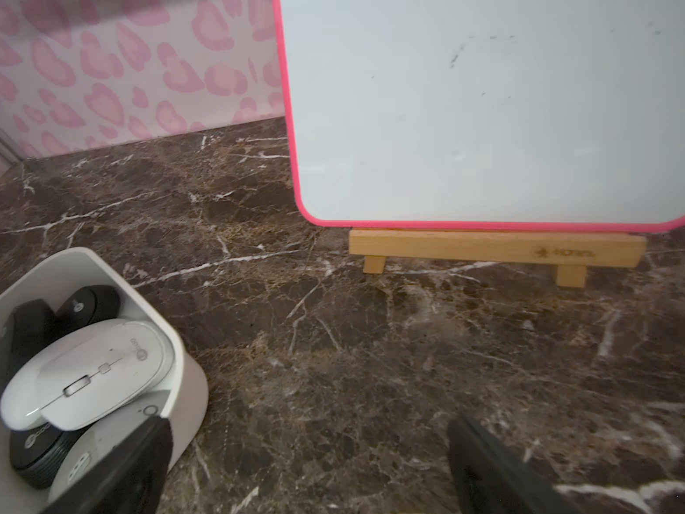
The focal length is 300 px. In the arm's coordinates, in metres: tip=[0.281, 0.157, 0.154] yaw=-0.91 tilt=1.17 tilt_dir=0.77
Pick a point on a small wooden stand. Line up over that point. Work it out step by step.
Small wooden stand: pixel (572, 251)
Going straight down, the gripper lands at: (355, 482)
Error right in the image ≈ 0.167 m
Error up in the image ≈ 0.115 m
Image right, in the arm's axes = (cos(yaw), sin(yaw)) = (cos(-0.91), sin(-0.91)) = (0.614, -0.790)
Image up, in the arm's axes = (-sin(yaw), cos(yaw)) = (0.790, 0.614)
Move = error right * image right + error up * image up = 0.167 * (0.614, -0.790) + 0.115 * (0.790, 0.614) = (0.193, -0.061) m
Target = tip + move = (0.281, 0.157) + (0.193, -0.061) = (0.474, 0.096) m
Distance to move = sqrt(0.193^2 + (-0.061)^2) = 0.202 m
Lined up already (within 0.02 m)? 0.202 >= 0.02, so no
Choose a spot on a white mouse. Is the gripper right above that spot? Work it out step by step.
White mouse: pixel (89, 374)
Going straight down, the gripper lands at: (355, 482)
Error right in the image ≈ -0.196 m
Error up in the image ≈ 0.062 m
Image right, in the arm's axes = (cos(yaw), sin(yaw)) = (cos(-0.91), sin(-0.91)) = (0.614, -0.790)
Image up, in the arm's axes = (-sin(yaw), cos(yaw)) = (0.790, 0.614)
Move = error right * image right + error up * image up = -0.196 * (0.614, -0.790) + 0.062 * (0.790, 0.614) = (-0.071, 0.193) m
Target = tip + move = (0.281, 0.157) + (-0.071, 0.193) = (0.210, 0.350) m
Distance to move = sqrt((-0.071)^2 + 0.193^2) = 0.206 m
Lined up (within 0.02 m)? 0.206 >= 0.02, so no
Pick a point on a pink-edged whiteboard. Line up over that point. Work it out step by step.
Pink-edged whiteboard: pixel (484, 114)
Going straight down, the gripper lands at: (355, 482)
Error right in the image ≈ 0.119 m
Error up in the image ≈ 0.177 m
Image right, in the arm's axes = (cos(yaw), sin(yaw)) = (cos(-0.91), sin(-0.91)) = (0.614, -0.790)
Image up, in the arm's axes = (-sin(yaw), cos(yaw)) = (0.790, 0.614)
Move = error right * image right + error up * image up = 0.119 * (0.614, -0.790) + 0.177 * (0.790, 0.614) = (0.213, 0.015) m
Target = tip + move = (0.281, 0.157) + (0.213, 0.015) = (0.494, 0.172) m
Distance to move = sqrt(0.213^2 + 0.015^2) = 0.214 m
Lined up already (within 0.02 m)? 0.214 >= 0.02, so no
